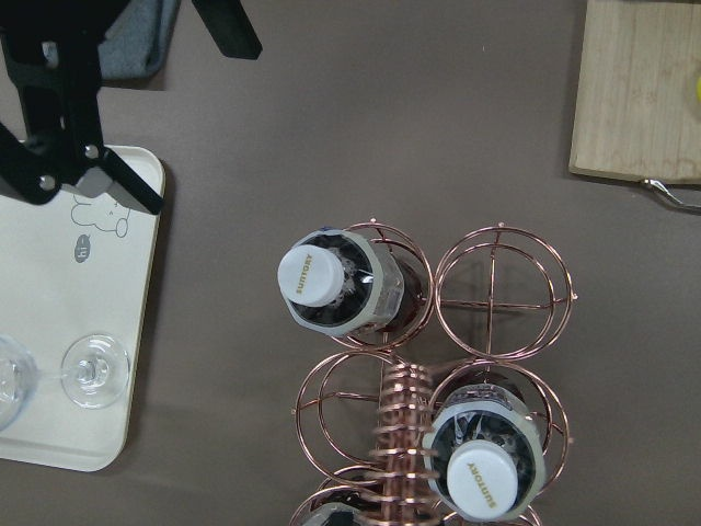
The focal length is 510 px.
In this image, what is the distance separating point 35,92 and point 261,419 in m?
0.349

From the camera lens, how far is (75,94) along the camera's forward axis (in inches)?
6.89

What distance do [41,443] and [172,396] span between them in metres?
0.136

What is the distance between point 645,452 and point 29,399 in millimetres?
481

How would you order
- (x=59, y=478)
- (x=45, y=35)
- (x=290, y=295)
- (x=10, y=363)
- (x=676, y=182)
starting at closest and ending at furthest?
(x=45, y=35)
(x=290, y=295)
(x=10, y=363)
(x=676, y=182)
(x=59, y=478)

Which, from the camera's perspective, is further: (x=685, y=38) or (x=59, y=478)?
(x=59, y=478)

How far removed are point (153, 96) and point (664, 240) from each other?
50.0cm

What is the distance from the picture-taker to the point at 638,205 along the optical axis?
0.445 meters

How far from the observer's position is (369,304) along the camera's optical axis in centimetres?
27.7

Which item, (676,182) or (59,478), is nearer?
(676,182)

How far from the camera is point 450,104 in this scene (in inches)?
18.83

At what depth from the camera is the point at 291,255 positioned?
0.269 meters

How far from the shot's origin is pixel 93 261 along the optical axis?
498 millimetres

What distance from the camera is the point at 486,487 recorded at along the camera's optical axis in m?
0.251

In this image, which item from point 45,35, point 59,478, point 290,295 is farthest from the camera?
point 59,478

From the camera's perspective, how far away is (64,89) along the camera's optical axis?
172mm

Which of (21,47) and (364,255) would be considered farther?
(364,255)

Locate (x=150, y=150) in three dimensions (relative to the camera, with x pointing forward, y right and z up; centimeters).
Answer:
(50.9, -20.0, 11.5)

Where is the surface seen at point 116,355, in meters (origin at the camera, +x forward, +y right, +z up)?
(0.480, -0.221, -0.084)

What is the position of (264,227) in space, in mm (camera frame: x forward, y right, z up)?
(484, -82, 37)

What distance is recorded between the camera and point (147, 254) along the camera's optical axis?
0.491m

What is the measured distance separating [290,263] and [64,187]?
4.45 inches

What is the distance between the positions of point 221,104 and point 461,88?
23.4cm
